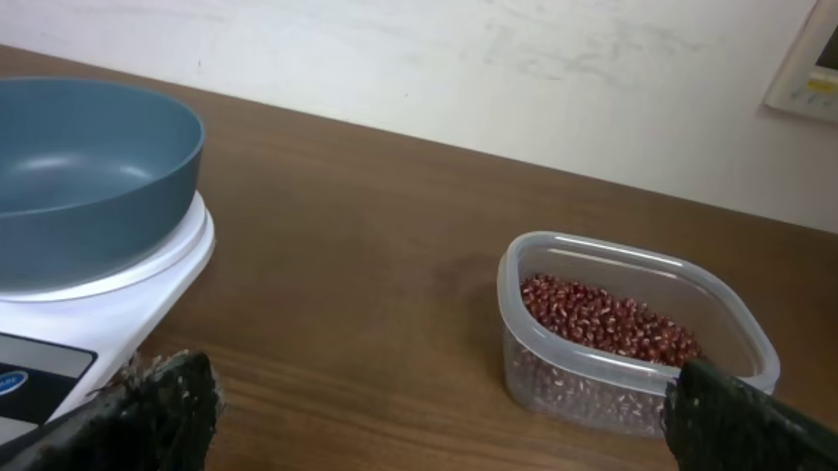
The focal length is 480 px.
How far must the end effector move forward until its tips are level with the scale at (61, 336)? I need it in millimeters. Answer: About 124 mm.
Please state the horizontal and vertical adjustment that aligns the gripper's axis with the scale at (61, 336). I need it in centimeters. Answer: Left 20.3 cm, down 9.6 cm.
